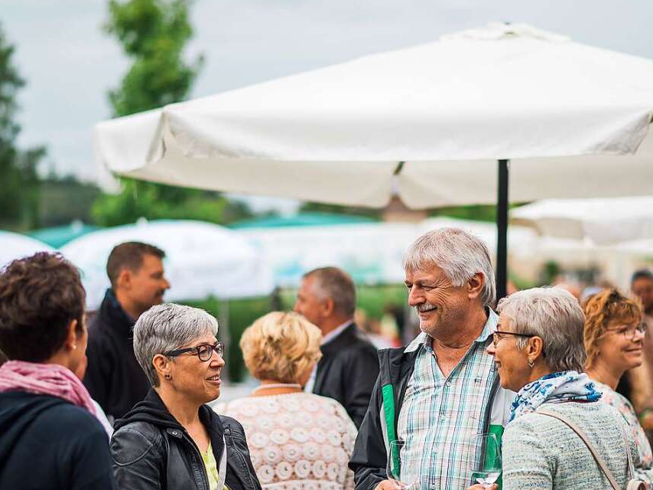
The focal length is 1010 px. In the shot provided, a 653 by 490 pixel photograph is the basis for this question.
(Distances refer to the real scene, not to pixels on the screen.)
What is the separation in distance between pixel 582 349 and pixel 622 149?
2.62ft

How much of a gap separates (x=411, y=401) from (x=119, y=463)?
101 centimetres

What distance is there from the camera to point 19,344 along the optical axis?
8.00ft

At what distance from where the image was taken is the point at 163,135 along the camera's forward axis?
4.00 metres

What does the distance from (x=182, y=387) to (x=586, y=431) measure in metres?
1.30

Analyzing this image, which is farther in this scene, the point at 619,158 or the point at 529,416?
the point at 619,158

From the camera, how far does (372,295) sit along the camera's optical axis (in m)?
33.1

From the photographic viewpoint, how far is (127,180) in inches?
272

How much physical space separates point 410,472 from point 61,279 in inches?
56.9

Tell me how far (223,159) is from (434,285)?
8.35 feet

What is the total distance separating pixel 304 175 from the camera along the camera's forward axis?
6.34 metres

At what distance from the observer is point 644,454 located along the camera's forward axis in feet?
12.4

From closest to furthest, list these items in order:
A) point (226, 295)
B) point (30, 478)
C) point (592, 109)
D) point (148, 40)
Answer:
point (30, 478), point (592, 109), point (226, 295), point (148, 40)

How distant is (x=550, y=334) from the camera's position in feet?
10.1

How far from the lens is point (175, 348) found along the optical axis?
3344 mm

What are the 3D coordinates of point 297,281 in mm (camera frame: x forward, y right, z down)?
(15307, -447, 552)

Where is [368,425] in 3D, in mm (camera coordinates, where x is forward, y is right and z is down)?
(3590, 152, 644)

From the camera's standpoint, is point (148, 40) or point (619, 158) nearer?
point (619, 158)

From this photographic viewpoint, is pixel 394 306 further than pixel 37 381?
Yes

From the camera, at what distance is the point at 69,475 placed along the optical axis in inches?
91.2

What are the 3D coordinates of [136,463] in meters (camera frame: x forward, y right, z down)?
(3.06, -0.58, 0.67)

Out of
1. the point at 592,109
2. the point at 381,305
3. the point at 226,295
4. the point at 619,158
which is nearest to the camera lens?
the point at 592,109

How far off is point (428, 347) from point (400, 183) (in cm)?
322
